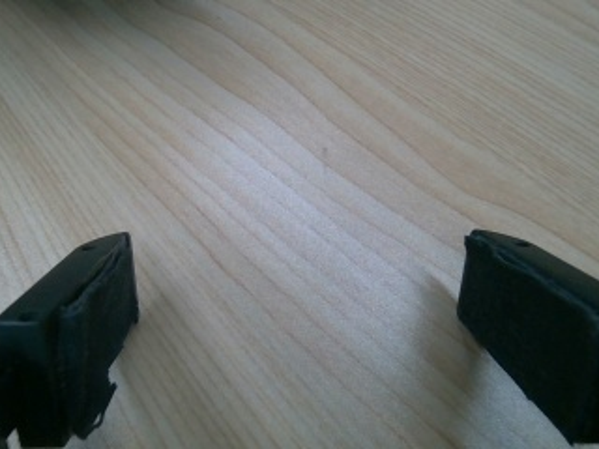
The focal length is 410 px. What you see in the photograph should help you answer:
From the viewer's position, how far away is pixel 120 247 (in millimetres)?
79

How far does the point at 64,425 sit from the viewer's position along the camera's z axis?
5.8 cm

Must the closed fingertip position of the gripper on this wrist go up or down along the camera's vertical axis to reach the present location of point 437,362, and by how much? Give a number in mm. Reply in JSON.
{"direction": "down", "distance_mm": 27}

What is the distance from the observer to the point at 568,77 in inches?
6.03

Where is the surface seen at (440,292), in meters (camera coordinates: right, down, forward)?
(0.037, 0.018, 0.110)

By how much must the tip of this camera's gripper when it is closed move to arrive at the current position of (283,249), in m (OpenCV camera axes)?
(-0.003, 0.000, -0.002)

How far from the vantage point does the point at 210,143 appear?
0.126m

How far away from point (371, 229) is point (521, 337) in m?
0.049

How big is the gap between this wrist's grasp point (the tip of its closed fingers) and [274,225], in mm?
8

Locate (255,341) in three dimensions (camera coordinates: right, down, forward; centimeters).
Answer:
(-1.1, 2.9, 9.9)

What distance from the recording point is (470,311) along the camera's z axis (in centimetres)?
9.8

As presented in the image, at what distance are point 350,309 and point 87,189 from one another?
82 mm

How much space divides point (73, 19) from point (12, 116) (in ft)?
0.168

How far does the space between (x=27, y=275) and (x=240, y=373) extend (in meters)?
0.061

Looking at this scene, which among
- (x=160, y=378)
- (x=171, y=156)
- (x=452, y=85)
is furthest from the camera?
(x=452, y=85)

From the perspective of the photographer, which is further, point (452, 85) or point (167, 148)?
point (452, 85)

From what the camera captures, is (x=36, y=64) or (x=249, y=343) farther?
(x=36, y=64)

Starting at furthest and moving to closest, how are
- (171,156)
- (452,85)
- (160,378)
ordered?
(452,85) → (171,156) → (160,378)

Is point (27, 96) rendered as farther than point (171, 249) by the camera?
Yes

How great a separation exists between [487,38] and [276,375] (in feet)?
0.481

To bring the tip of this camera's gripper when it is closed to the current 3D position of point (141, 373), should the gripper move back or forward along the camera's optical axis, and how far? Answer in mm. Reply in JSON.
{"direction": "back", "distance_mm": 20}

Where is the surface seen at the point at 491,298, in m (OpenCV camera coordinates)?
(0.037, 0.014, 0.083)

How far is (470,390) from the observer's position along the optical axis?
0.100m

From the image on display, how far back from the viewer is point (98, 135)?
0.405ft

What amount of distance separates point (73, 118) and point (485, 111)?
0.136 meters

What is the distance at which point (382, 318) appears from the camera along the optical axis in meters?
0.105

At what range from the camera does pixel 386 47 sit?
0.154 metres
